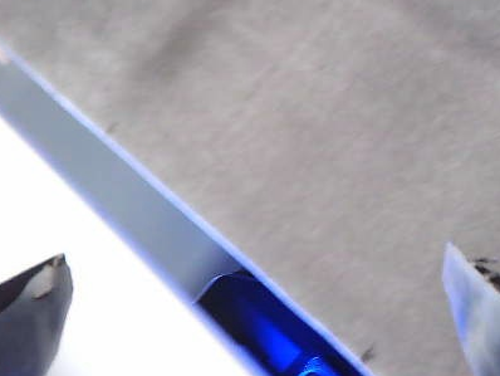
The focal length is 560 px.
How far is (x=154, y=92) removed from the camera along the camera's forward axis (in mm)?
379

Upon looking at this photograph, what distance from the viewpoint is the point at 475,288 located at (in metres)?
0.119

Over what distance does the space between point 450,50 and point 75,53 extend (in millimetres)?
261

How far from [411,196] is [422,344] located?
7.4 cm

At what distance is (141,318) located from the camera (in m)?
0.334

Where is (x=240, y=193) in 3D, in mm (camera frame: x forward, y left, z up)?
(335, 6, -3)

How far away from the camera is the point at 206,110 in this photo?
0.360m

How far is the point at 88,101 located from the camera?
0.397 meters

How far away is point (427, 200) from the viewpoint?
29.5 cm

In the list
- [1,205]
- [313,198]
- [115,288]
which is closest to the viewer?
[313,198]

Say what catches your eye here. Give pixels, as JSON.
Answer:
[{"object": "pale rail", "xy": [103, 175]}]

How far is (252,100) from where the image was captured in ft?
1.148

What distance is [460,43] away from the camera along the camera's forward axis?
0.310 metres

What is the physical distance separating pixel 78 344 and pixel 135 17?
0.223 meters

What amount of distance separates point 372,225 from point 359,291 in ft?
0.114

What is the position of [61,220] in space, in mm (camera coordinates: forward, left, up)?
(374, 122, -21)

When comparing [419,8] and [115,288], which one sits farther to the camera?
[115,288]

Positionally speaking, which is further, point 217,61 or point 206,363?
point 217,61
